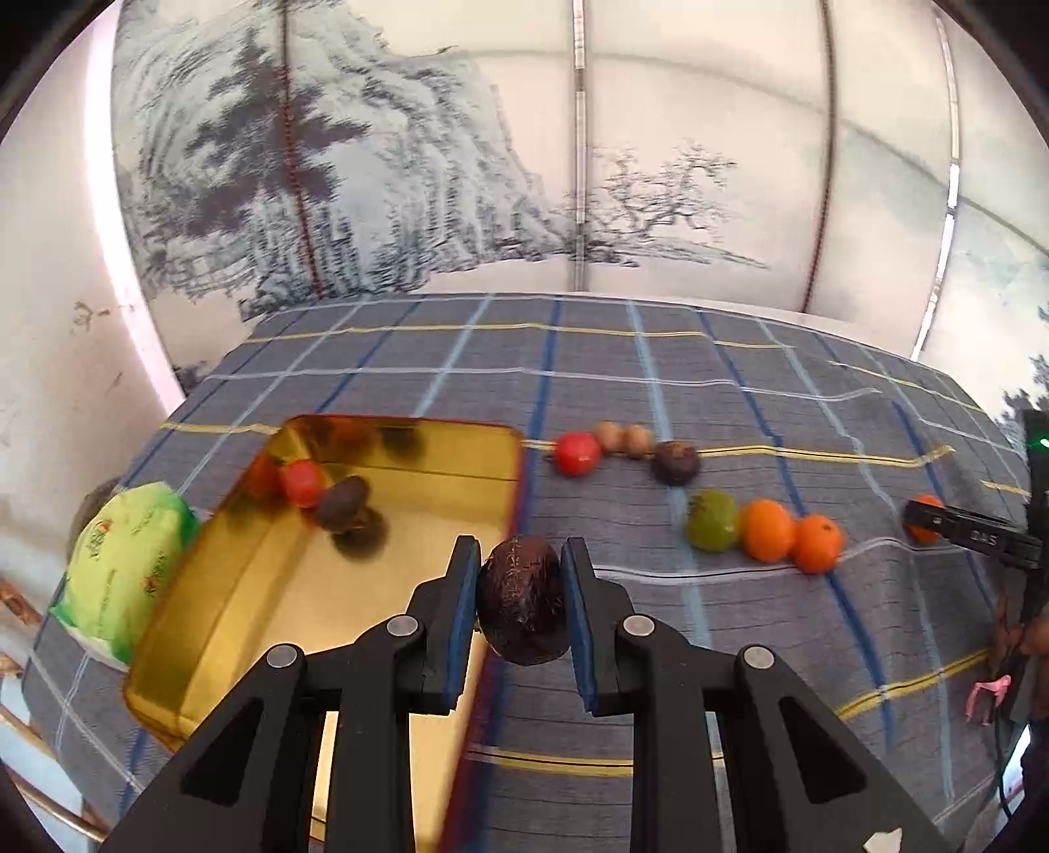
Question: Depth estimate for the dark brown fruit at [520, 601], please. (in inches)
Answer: The camera is 3.9 in from the dark brown fruit at [520, 601].

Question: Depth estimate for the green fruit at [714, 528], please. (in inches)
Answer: The camera is 8.4 in from the green fruit at [714, 528].

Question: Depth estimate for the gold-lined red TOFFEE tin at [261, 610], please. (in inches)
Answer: The camera is 7.7 in from the gold-lined red TOFFEE tin at [261, 610].

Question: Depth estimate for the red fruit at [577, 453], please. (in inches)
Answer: The camera is 10.6 in from the red fruit at [577, 453].

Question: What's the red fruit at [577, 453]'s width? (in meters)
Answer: 0.035 m, roughly.

